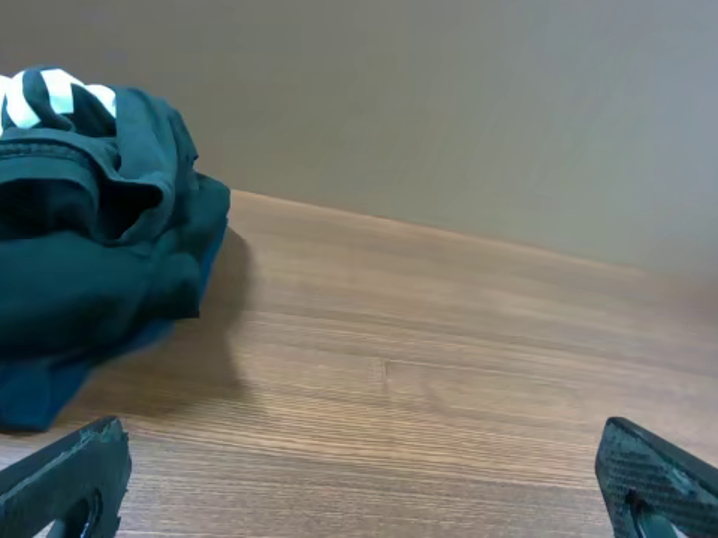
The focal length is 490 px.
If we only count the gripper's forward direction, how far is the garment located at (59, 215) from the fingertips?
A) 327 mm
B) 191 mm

B)

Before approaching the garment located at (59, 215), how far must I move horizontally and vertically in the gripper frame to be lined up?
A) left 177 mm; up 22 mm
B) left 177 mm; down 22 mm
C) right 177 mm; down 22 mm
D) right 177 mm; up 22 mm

B)

